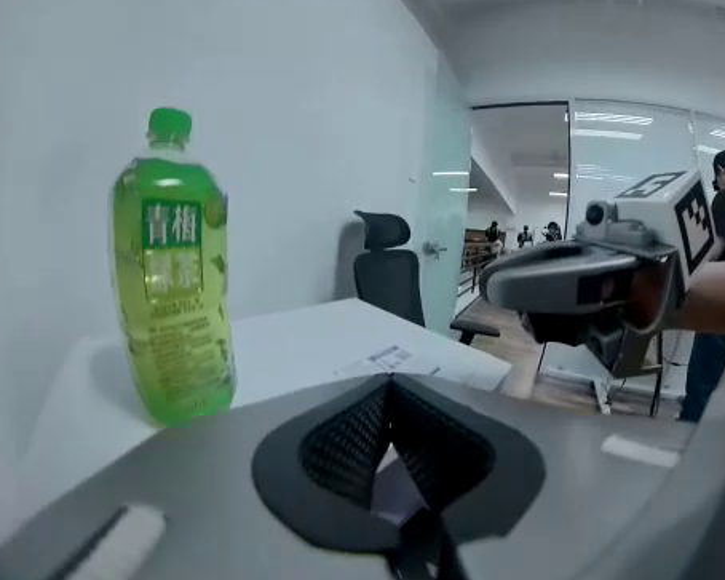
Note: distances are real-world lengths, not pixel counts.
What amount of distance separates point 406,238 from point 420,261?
383mm

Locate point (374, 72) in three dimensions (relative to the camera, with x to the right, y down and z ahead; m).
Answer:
(0.026, -0.980, 0.839)

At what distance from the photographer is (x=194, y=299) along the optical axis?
131 mm

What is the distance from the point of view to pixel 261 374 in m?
0.220

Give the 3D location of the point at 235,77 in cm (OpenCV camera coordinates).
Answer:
(-36.8, -55.8, 47.8)

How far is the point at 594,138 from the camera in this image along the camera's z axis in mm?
1131

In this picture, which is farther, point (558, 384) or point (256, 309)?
point (558, 384)

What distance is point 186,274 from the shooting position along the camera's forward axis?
0.123 meters

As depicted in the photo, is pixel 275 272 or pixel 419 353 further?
pixel 275 272

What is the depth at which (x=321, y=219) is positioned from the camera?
0.862m

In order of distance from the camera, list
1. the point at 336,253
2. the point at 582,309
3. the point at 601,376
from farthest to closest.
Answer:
the point at 601,376
the point at 336,253
the point at 582,309

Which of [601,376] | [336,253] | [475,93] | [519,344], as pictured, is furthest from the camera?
[519,344]

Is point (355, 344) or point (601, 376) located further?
point (601, 376)

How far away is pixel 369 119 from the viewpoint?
0.901 m

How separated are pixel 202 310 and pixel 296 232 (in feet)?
2.300

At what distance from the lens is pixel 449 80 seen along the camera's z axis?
1.350m

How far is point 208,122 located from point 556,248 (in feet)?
2.465

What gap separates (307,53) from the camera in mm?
596

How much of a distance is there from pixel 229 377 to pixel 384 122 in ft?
3.911

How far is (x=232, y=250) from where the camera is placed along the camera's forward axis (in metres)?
0.643

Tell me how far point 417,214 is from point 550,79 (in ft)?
5.656

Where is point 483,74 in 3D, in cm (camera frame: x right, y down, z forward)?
(100.0, -185.6, 142.7)

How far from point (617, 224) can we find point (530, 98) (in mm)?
2282
